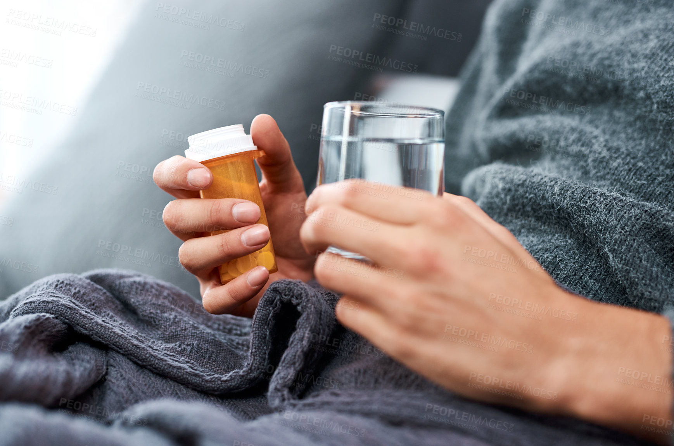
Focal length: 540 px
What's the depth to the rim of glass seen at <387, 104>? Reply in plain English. I'd estimate 26.8 centimeters.
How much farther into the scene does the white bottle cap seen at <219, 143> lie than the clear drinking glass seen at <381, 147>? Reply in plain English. 5.0 centimeters more distance.
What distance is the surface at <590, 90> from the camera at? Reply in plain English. 43.2 centimeters.
